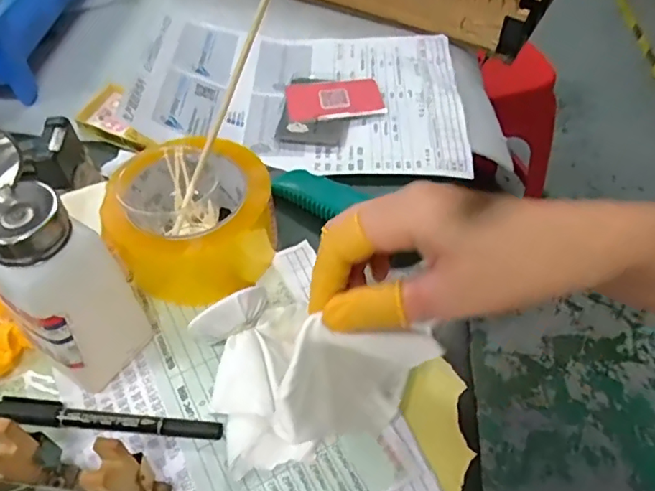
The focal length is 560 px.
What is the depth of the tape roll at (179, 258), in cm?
38.5
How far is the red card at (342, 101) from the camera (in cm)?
51.4
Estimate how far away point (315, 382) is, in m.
0.267
